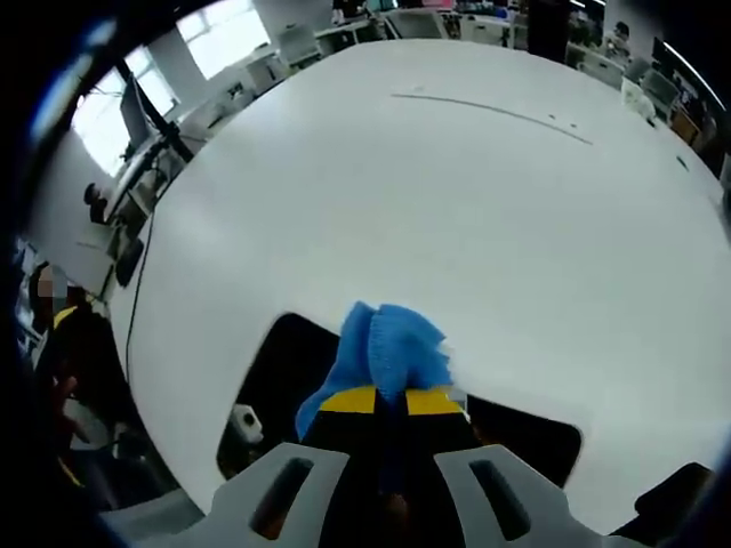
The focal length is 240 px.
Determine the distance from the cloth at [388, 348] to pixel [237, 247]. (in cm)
About 19.4cm.
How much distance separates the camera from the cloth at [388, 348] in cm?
About 10.5cm.
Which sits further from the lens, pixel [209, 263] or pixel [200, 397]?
Pixel [209, 263].
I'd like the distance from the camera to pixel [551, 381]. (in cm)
About 11.3cm.
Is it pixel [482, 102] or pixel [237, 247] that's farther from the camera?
Pixel [482, 102].
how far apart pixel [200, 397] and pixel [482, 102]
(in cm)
About 48.1cm.
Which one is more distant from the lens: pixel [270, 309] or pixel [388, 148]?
Pixel [388, 148].
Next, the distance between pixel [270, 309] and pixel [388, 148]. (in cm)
About 19.4cm.
